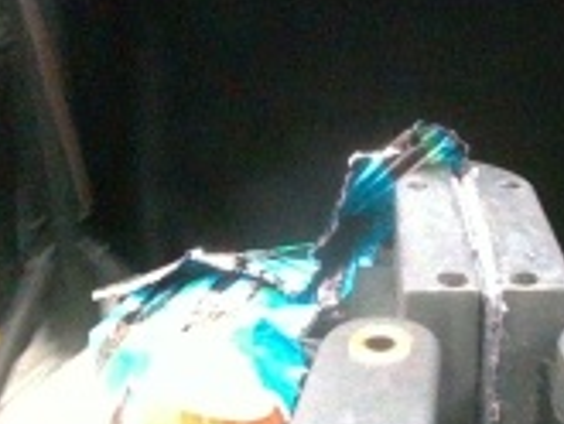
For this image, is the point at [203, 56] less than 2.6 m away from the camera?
yes

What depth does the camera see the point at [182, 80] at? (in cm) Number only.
162.6

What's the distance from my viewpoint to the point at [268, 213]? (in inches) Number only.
66.5

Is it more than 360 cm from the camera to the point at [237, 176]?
no

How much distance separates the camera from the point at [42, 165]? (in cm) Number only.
155.6

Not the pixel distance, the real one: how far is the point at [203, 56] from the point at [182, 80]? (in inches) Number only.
3.1

